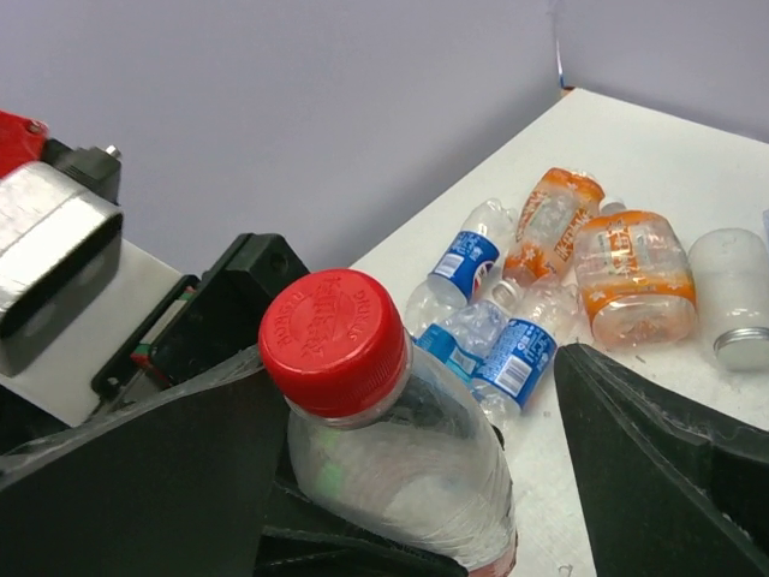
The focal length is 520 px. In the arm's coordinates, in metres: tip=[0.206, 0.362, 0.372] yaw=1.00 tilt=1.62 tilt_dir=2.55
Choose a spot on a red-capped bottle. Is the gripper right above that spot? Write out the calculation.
Red-capped bottle: pixel (398, 457)
Spot straight below the gripper: below the picture
Gap right in the picture: about -0.010 m
Gap up in the picture: about -0.028 m (measured parallel to the ground, though from here the point appears above the landing spot)
Picture right, in the arm's axes = (cos(yaw), sin(yaw)) = (cos(1.00), sin(1.00)) = (0.540, 0.841)
Picture up, in the arm's axes = (-sin(yaw), cos(yaw)) = (-0.841, 0.540)
Move = gap right * picture right + gap up * picture up = -0.010 * (0.540, 0.841) + (-0.028) * (-0.841, 0.540) = (0.018, -0.024) m
New position = tip + move = (0.206, 0.362) + (0.018, -0.024) = (0.224, 0.338) m
Length of the move = sqrt(0.018^2 + (-0.024)^2) = 0.030 m
Lined up (within 0.02 m)? 0.030 >= 0.02, so no
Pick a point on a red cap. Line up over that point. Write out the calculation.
Red cap: pixel (331, 333)
Spot straight below the gripper: below the picture
Gap right in the picture: about -0.008 m
Gap up in the picture: about -0.021 m (measured parallel to the ground, though from here the point appears above the landing spot)
Picture right, in the arm's axes = (cos(yaw), sin(yaw)) = (cos(1.00), sin(1.00)) = (0.540, 0.841)
Picture up, in the arm's axes = (-sin(yaw), cos(yaw)) = (-0.841, 0.540)
Move = gap right * picture right + gap up * picture up = -0.008 * (0.540, 0.841) + (-0.021) * (-0.841, 0.540) = (0.013, -0.018) m
New position = tip + move = (0.206, 0.362) + (0.013, -0.018) = (0.219, 0.344) m
Length of the move = sqrt(0.013^2 + (-0.018)^2) = 0.022 m
Lined up before moving (within 0.02 m)? 0.022 >= 0.02, so no
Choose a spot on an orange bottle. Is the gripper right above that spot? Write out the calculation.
Orange bottle: pixel (635, 277)
Spot straight below the gripper: below the picture
Gap right in the picture: about 0.117 m
Gap up in the picture: about 0.265 m
Picture right, in the arm's axes = (cos(yaw), sin(yaw)) = (cos(1.00), sin(1.00)) = (0.540, 0.841)
Picture up, in the arm's axes = (-sin(yaw), cos(yaw)) = (-0.841, 0.540)
Move = gap right * picture right + gap up * picture up = 0.117 * (0.540, 0.841) + 0.265 * (-0.841, 0.540) = (-0.160, 0.241) m
New position = tip + move = (0.206, 0.362) + (-0.160, 0.241) = (0.046, 0.603) m
Length of the move = sqrt((-0.160)^2 + 0.241^2) = 0.289 m
Lined up (within 0.02 m)? 0.289 >= 0.02, so no
